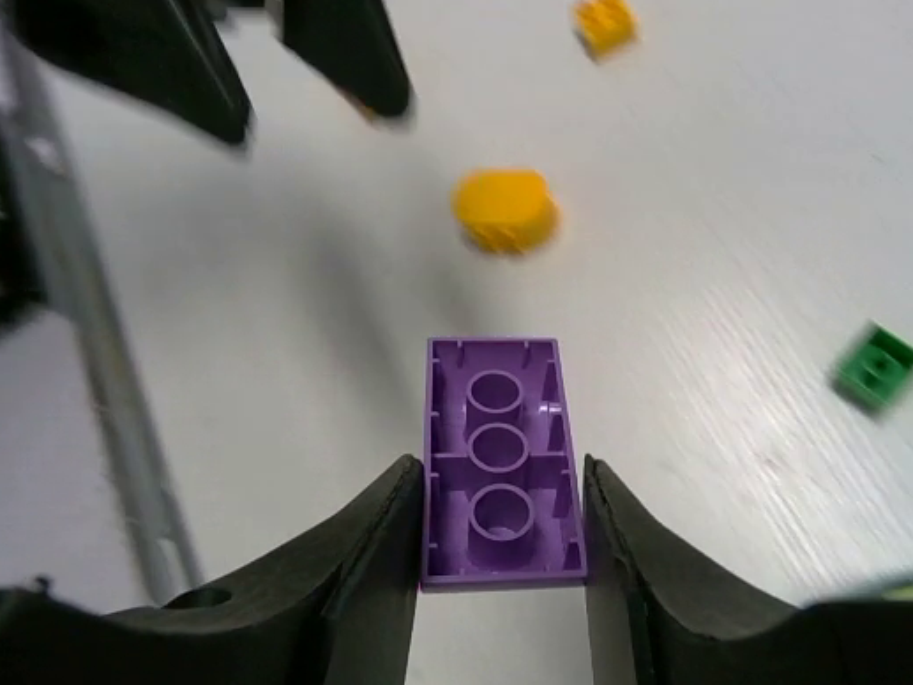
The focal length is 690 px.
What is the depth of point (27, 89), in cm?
61.7
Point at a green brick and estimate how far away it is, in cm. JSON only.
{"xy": [875, 371], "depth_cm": 35.4}
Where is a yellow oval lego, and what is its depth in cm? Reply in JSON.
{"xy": [505, 210], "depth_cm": 41.6}
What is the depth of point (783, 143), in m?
0.413
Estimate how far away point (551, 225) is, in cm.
42.7
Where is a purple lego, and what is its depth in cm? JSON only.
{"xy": [502, 495], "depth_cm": 13.9}
